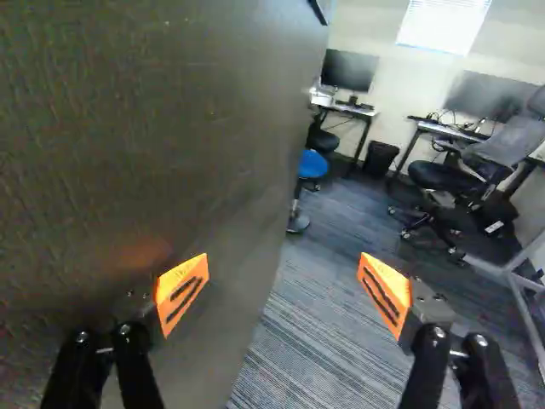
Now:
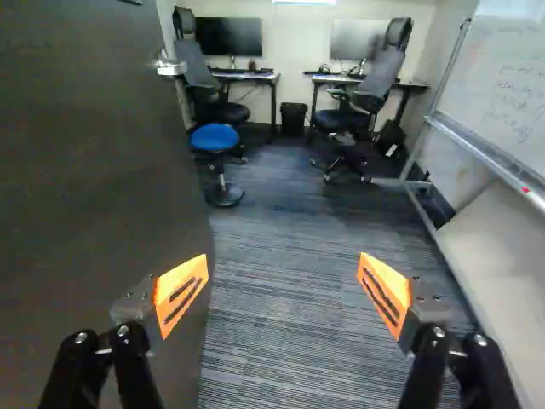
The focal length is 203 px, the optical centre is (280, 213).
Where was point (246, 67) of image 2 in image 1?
[347, 100]
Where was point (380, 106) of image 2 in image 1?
[504, 177]
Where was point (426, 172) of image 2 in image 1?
[538, 270]
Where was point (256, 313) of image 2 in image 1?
[291, 376]
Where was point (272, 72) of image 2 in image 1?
[371, 109]
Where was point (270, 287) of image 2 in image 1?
[314, 349]
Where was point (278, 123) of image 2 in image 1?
[361, 159]
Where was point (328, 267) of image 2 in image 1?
[389, 353]
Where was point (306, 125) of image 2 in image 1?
[392, 169]
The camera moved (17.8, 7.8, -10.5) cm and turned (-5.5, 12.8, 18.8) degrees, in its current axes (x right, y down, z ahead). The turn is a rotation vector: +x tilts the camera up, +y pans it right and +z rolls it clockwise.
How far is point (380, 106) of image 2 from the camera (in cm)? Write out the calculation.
Same point in image 1: (504, 177)
Lens distortion: too large to triangulate
Depth: about 163.7 cm
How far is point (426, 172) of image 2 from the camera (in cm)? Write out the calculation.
Same point in image 1: (538, 270)
Lens distortion: too large to triangulate
Depth: about 197.9 cm
